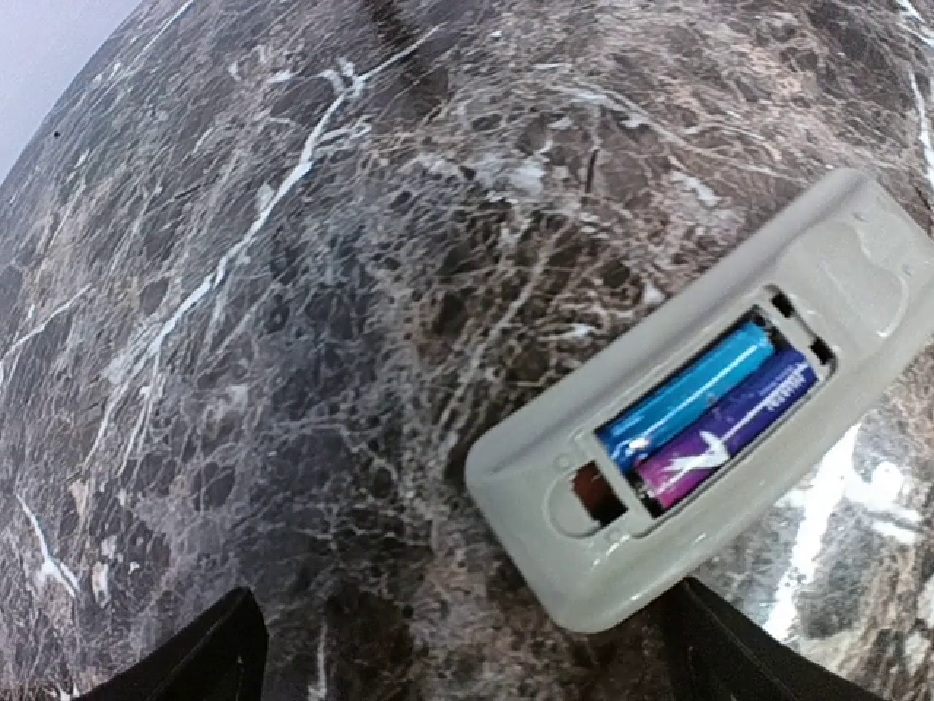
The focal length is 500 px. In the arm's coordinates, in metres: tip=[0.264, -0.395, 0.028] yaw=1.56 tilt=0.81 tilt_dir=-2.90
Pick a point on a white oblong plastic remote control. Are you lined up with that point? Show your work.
White oblong plastic remote control: pixel (817, 294)
Spot straight below the gripper: (483, 607)
Error right in the image ≈ 0.080 m
Error up in the image ≈ 0.059 m
Image right, in the arm's axes = (cos(yaw), sin(yaw)) = (cos(1.56), sin(1.56)) = (0.011, 1.000)
Image up, in the arm's axes = (-sin(yaw), cos(yaw)) = (-1.000, 0.011)
Move = error right × image right + error up × image up = 0.080 × (0.011, 1.000) + 0.059 × (-1.000, 0.011) = (-0.058, 0.081) m
Goal = tip + move = (0.264, -0.395) + (-0.058, 0.081) = (0.206, -0.314) m
Distance to move = √((-0.058)² + 0.081²) = 0.100 m
Lined up (within 0.02 m)? 0.100 ≥ 0.02, so no
